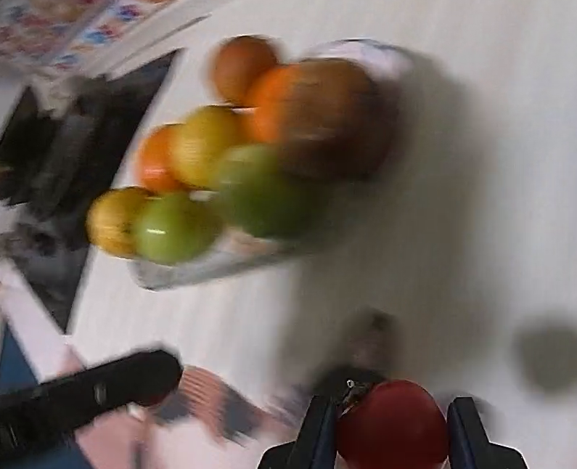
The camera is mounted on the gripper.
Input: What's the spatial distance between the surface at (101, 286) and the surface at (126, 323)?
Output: 9.4 centimeters
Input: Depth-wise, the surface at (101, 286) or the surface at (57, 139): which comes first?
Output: the surface at (101, 286)
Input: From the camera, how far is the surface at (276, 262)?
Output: 29.4 centimeters
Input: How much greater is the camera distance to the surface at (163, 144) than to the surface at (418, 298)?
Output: 13.8 centimeters
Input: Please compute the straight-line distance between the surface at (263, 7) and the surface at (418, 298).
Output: 39.9 centimeters
